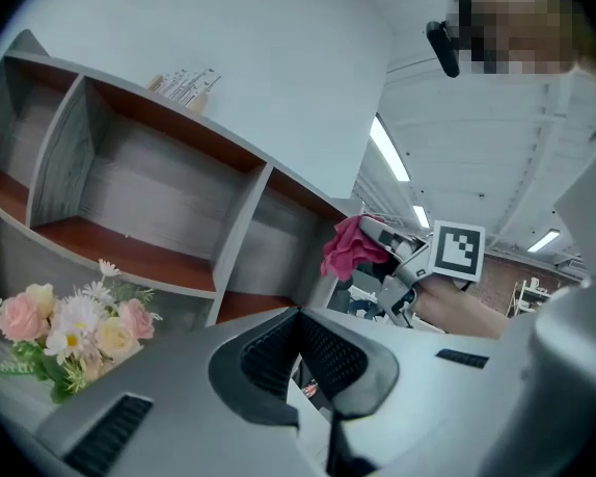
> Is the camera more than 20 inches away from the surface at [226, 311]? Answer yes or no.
no
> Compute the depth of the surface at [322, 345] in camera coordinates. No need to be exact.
approx. 8 centimeters
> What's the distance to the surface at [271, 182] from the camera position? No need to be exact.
approx. 31 centimeters
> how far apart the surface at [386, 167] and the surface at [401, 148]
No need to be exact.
approx. 63 centimeters
